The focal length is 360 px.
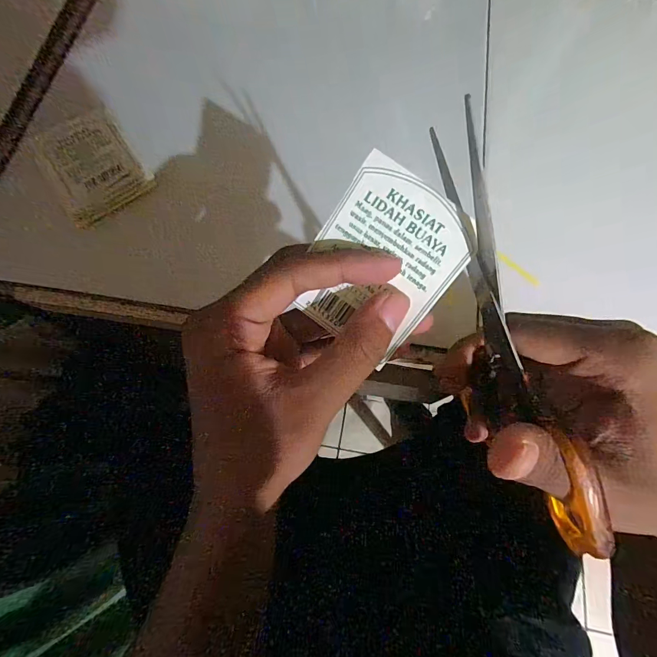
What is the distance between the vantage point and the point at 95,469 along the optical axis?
0.43m

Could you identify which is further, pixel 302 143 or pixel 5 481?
pixel 302 143

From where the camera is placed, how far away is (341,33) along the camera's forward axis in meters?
0.47

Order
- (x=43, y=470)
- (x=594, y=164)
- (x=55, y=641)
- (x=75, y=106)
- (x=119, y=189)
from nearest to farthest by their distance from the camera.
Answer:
(x=119, y=189) → (x=75, y=106) → (x=43, y=470) → (x=55, y=641) → (x=594, y=164)

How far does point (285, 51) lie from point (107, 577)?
2.342 ft

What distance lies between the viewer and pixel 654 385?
14.1cm

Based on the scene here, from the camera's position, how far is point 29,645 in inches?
14.98

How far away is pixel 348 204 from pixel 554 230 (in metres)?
0.50

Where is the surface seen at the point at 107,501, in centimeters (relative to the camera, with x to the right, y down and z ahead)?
(-28.5, 22.2, 46.1)

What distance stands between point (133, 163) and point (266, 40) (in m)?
0.28

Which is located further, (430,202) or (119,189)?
(119,189)

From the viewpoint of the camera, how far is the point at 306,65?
1.565ft

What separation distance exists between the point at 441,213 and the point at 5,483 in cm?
42.4

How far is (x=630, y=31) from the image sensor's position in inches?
15.34

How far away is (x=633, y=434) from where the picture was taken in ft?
0.46

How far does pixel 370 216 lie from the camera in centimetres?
14.6

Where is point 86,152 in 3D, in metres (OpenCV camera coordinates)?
(-0.194, -0.141, 0.288)

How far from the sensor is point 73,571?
0.42m

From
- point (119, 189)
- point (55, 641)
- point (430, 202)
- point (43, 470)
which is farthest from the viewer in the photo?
point (55, 641)

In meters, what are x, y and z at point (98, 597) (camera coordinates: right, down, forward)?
(-0.290, 0.339, 0.452)

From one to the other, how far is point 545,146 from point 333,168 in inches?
11.73

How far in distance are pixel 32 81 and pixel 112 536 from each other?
0.51 metres
